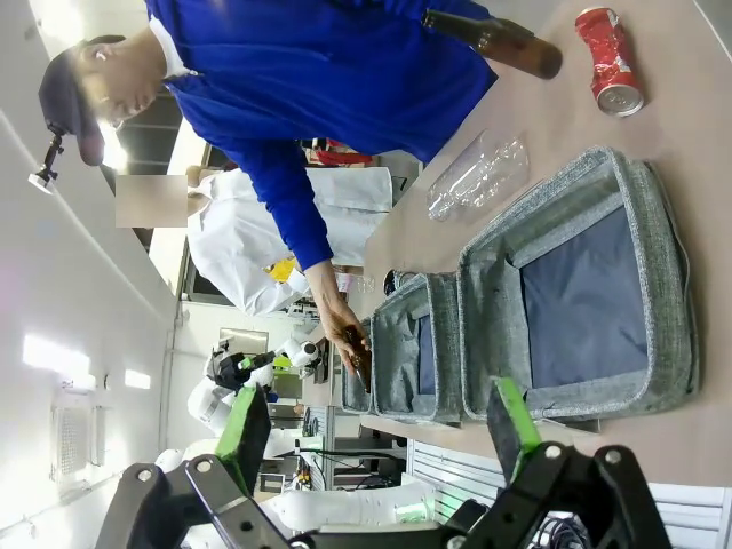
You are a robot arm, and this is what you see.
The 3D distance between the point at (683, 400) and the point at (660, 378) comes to 73 mm.
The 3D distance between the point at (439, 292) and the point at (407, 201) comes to 474 mm.
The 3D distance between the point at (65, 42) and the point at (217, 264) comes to 3689 mm.
